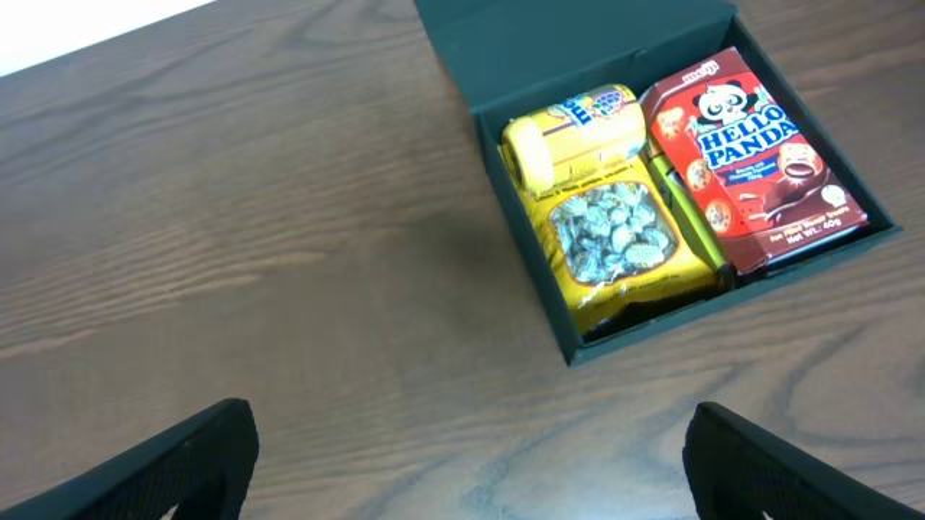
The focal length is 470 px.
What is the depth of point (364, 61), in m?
0.464
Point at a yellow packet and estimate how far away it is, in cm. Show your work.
Pixel: (625, 262)
Opposite edges: (592, 178), (646, 301)
Apparent span = √((646 − 592)² + (301 − 178)²) = 134 px
Actual span ≈ 9.9 cm
Distance = focal length × actual span ÷ apparent span = 470 × 9.9 ÷ 134 = 34.7 cm
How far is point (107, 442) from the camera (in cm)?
38.0
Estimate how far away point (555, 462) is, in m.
0.325
